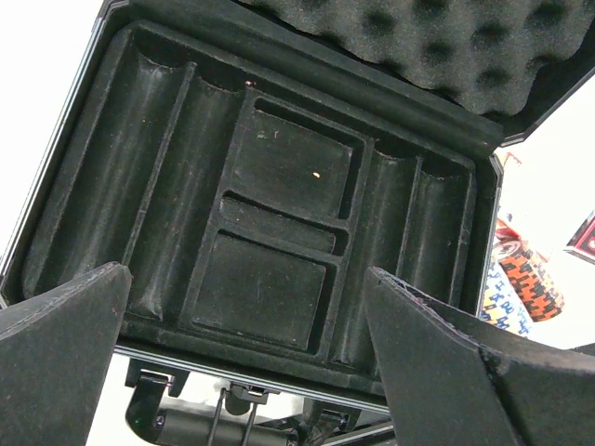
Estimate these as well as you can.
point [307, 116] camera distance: 31.1 centimeters
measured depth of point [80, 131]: 23.4 centimeters
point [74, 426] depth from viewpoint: 10.2 centimeters
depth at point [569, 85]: 30.6 centimeters
